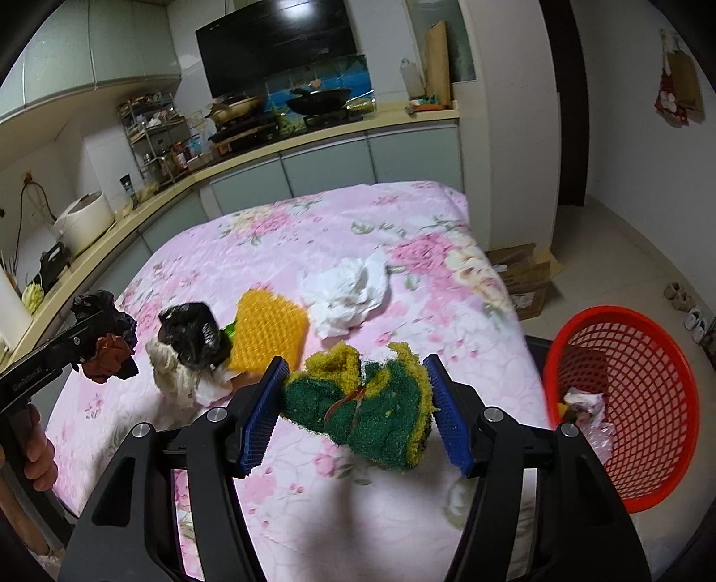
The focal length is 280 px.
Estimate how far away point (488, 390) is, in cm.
16.1
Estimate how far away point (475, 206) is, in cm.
101.3
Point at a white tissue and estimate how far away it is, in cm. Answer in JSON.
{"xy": [339, 297], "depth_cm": 22.8}
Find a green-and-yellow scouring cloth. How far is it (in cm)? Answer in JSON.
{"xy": [379, 415], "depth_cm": 8.3}
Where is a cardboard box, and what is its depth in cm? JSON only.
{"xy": [526, 273], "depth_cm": 86.0}
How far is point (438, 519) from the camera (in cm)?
10.7
